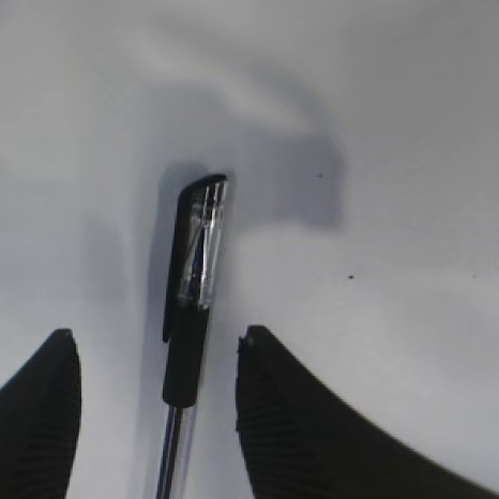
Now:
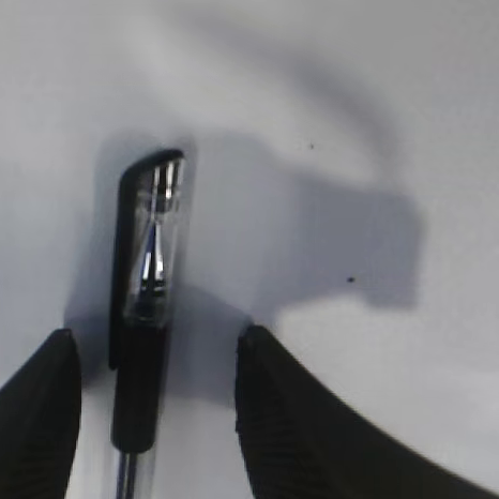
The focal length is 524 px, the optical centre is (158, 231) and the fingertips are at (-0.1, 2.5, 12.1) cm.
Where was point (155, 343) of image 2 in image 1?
[200, 321]
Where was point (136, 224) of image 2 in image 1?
[190, 228]
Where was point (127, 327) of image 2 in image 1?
[180, 306]
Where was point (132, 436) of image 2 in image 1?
[180, 391]
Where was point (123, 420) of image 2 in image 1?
[172, 381]
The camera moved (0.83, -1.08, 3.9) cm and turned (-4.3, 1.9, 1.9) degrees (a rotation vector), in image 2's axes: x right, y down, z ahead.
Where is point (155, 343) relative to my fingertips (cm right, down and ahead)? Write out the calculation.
In image 1: (200, 321)
Lens distortion: small
Without the rotation = (200, 321) rotated by (4.3, -1.9, -1.9) degrees = (184, 280)
Shift in y = 280 - 343 = -63 px
Pixels from centre = 280 - 231 = 49 px
Depth = (focal length * move down - pixels from centre * move ahead) / shift = (524 * (-1.08) - 49 * 3.9) / (-63) = (-565.92 - 191.1) / (-63) = -757.02 / (-63) = 12.0 cm
Right of the camera = (x - centre x) * depth / focal length = (155 - 158) * 12.0 / 524 = -0.1 cm
Down from the camera = (y - centre y) * depth / focal length = (343 - 231) * 12.0 / 524 = 2.6 cm
Offset = (right, down, depth) - fingertips = (-0.1, 2.6, 12.0) - (-0.1, 2.5, 12.1) = (0.0, 0.1, -0.1) cm
Between the fingers? yes
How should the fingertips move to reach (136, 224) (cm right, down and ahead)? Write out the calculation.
In image 1: (190, 228)
Lens distortion: small
Without the rotation = (190, 228) rotated by (4.3, -1.9, -1.9) degrees = (172, 188)
Shift in x = 172 - 136 = 36 px
Pixels from centre = 172 - 158 = 14 px
Depth = (focal length * move right - pixels from centre * move ahead) / shift = (524 * 0.83 - 14 * 3.9) / 36 = (434.92 - 54.6) / 36 = 380.32 / 36 = 10.6 cm
Right of the camera = (x - centre x) * depth / focal length = (136 - 158) * 10.6 / 524 = -0.4 cm
Down from the camera = (y - centre y) * depth / focal length = (224 - 231) * 10.6 / 524 = -0.1 cm
Offset = (right, down, depth) - fingertips = (-0.4, -0.1, 10.6) - (-0.1, 2.5, 12.1) = (-0.3, -2.6, -1.5) cm
Between the fingers? no
